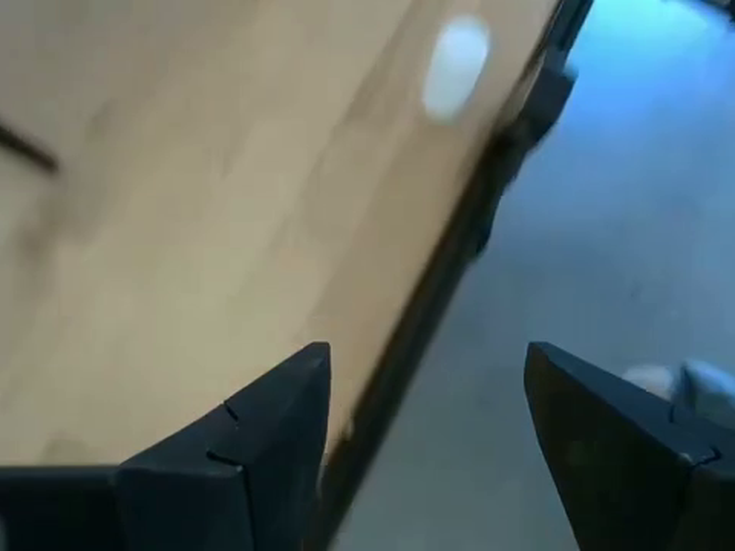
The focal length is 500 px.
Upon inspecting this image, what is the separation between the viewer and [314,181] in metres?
0.334

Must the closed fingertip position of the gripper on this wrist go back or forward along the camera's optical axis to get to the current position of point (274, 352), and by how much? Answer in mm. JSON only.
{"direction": "forward", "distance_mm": 198}

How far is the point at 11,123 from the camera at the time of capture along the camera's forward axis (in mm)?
324

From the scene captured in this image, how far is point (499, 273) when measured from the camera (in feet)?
3.874

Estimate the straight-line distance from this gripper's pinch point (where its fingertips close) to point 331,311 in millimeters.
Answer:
211

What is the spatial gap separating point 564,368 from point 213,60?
33.9 centimetres

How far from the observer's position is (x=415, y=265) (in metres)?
0.329

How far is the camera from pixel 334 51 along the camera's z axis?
356 millimetres

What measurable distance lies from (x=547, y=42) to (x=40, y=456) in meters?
0.439

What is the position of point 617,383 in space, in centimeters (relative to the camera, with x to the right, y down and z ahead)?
(4.1, 1.8, 7.9)

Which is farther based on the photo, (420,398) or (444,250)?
(420,398)

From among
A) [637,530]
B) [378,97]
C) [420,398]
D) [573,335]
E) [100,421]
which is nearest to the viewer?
[637,530]

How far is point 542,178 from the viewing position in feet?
4.102

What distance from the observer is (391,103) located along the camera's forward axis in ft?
1.153

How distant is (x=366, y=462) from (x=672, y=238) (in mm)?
1252

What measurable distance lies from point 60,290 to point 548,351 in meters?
0.306

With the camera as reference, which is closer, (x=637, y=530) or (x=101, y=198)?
(x=637, y=530)

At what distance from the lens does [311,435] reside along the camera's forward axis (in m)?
0.087

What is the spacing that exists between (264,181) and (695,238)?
1304mm

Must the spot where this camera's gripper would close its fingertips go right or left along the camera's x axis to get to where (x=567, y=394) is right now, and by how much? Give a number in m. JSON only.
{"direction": "right", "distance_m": 0.020}

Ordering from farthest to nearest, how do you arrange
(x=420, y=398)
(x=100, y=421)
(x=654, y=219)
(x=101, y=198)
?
(x=654, y=219)
(x=420, y=398)
(x=101, y=198)
(x=100, y=421)

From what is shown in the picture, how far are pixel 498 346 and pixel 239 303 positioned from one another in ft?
3.027

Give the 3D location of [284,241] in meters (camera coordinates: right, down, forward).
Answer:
(-0.054, -0.022, 0.323)

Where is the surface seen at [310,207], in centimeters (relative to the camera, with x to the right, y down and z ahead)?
(-3.8, -4.5, 32.9)

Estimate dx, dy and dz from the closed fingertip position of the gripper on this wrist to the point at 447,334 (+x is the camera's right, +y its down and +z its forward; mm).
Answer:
(172, 115, 1025)

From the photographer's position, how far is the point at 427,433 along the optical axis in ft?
3.522

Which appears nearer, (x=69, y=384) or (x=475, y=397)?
(x=69, y=384)
